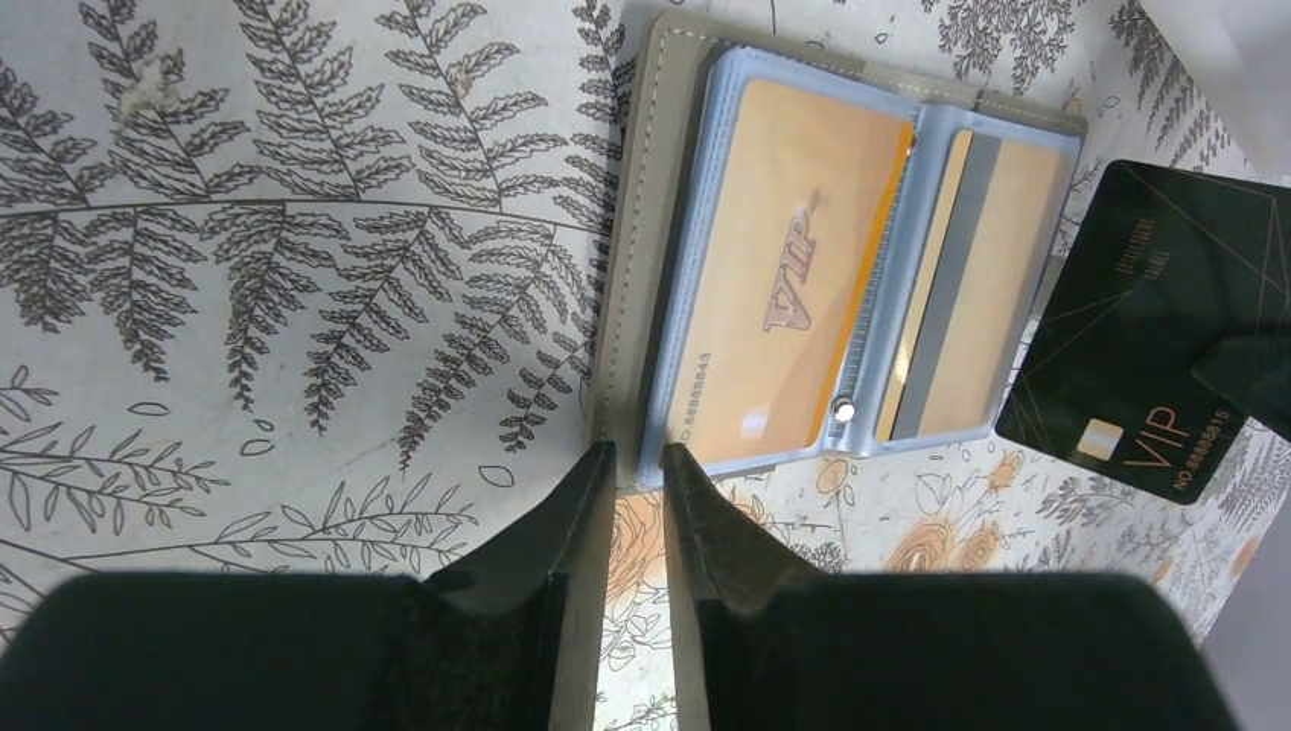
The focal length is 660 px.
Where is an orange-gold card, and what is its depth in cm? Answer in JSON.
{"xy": [818, 148], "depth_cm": 13.8}
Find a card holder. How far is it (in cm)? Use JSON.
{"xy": [857, 220], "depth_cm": 15.3}
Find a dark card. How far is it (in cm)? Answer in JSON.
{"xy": [1171, 282], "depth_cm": 18.1}
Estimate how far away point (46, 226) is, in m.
0.09
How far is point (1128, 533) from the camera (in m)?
0.36
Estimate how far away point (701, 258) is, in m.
0.13
